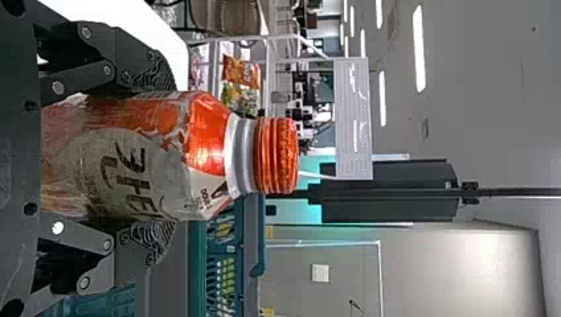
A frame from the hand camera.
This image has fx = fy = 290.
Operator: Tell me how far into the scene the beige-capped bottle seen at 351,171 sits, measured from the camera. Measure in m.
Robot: I can't answer that: there isn't a beige-capped bottle in the photo.
Operator: At which pixel can you see the orange-capped bottle, and how far away, in m?
Robot: 148,159, 0.13 m
Operator: Which is nearer in depth, the surface at 310,263 or the surface at 270,58?
Robot: The surface at 270,58.
